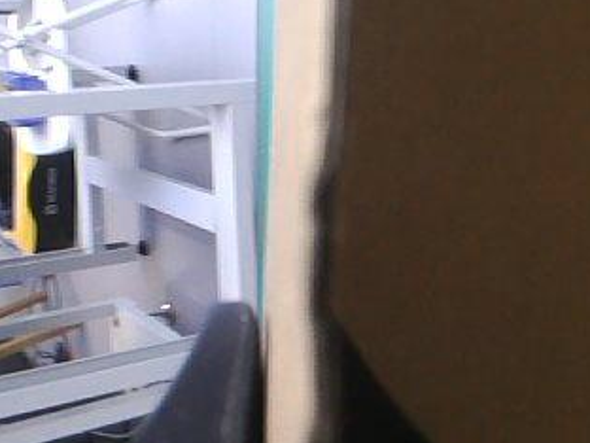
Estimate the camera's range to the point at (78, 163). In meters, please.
3.70

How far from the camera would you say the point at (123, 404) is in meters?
2.69

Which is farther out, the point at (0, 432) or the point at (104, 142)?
point at (104, 142)

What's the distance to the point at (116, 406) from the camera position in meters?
2.68

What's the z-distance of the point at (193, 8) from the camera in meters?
2.86

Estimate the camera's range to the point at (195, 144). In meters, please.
2.96

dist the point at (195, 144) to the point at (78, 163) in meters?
0.92

